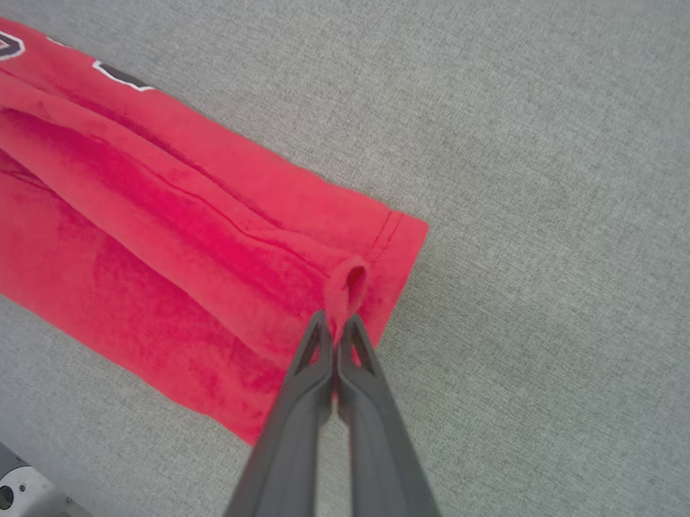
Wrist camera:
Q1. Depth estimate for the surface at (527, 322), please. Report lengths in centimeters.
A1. 16 centimeters

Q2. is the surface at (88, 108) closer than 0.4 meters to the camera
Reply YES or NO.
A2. YES

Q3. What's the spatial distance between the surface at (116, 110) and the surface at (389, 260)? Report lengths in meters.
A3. 0.15 meters

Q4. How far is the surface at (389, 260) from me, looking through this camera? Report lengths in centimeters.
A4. 15 centimeters

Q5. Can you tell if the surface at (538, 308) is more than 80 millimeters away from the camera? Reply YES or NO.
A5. YES

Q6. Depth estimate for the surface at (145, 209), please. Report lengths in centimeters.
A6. 16 centimeters

